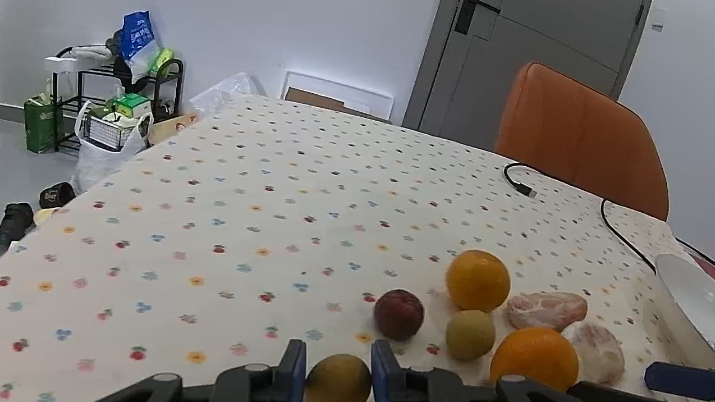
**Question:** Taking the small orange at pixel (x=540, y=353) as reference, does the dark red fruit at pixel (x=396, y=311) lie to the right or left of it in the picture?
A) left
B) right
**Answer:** A

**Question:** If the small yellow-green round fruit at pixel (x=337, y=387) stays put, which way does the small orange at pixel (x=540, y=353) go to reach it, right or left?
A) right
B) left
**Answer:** B

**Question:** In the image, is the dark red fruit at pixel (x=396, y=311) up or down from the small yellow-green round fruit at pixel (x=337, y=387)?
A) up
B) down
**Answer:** A

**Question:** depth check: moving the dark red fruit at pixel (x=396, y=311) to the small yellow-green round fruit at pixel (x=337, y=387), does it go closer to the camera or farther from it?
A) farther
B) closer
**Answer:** B

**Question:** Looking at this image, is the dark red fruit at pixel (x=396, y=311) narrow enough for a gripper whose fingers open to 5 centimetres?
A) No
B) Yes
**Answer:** B

